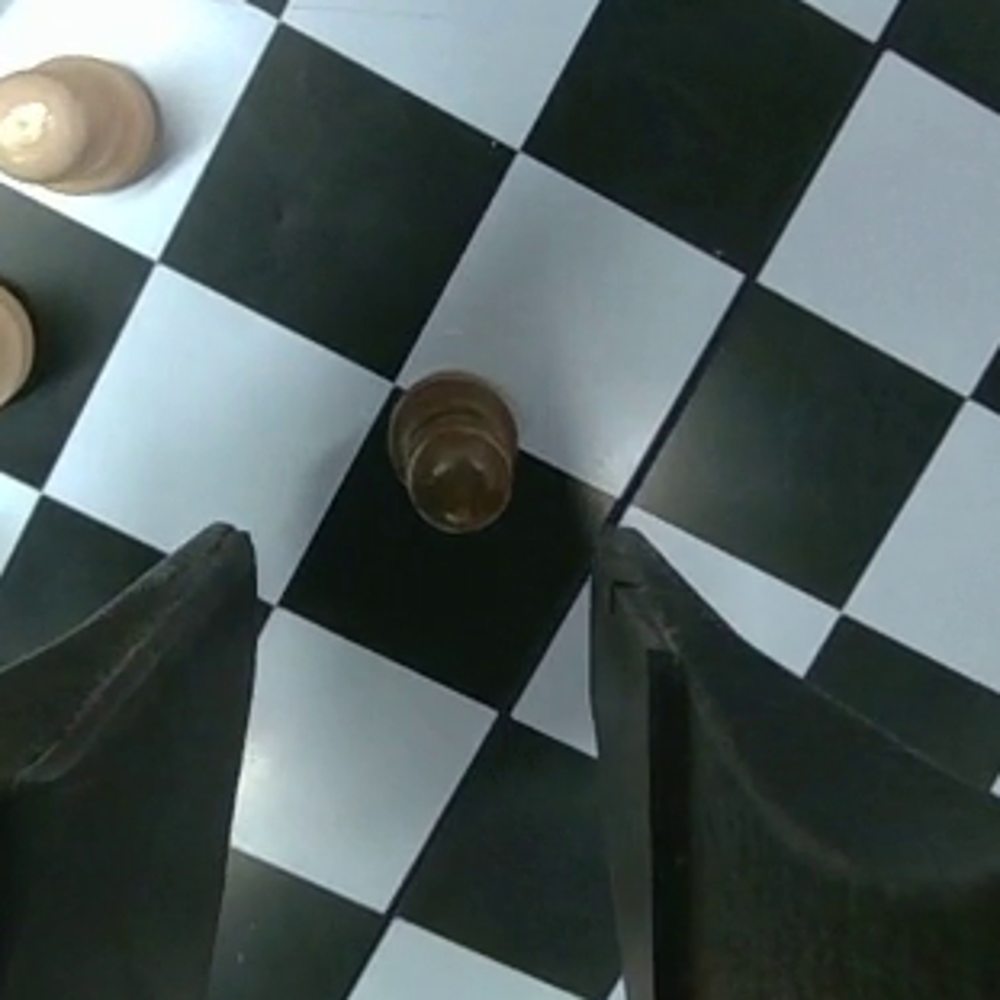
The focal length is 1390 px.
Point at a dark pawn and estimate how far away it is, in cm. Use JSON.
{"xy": [454, 426], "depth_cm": 14.9}
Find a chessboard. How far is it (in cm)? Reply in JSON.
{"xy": [863, 65], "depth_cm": 16.5}
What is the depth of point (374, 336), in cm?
16.6
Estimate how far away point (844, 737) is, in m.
0.087
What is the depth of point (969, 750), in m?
0.182
